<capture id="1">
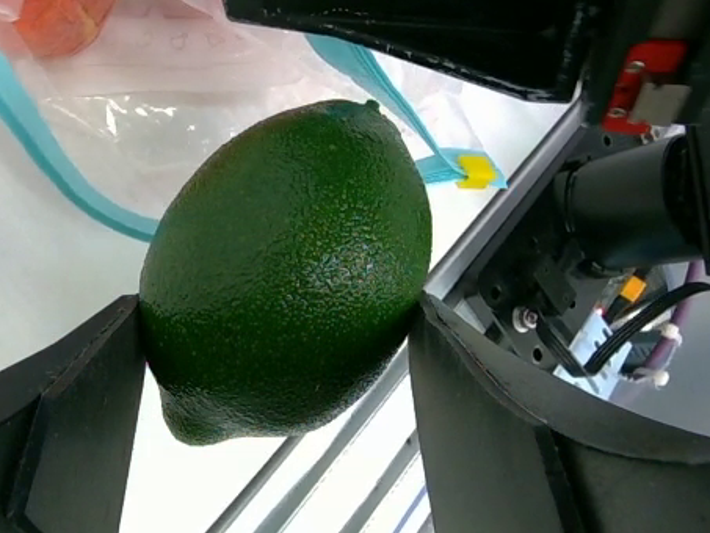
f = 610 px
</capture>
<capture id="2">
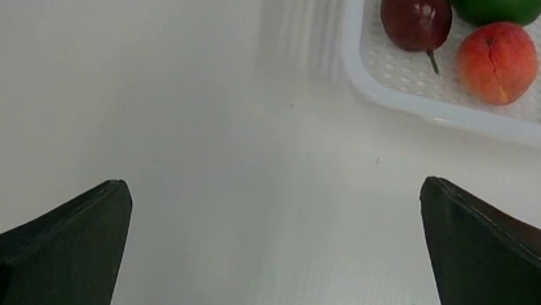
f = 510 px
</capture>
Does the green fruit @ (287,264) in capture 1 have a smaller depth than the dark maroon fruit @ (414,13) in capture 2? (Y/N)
Y
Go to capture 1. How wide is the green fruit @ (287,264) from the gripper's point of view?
6.5 cm
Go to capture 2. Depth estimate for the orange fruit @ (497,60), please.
40.4 cm
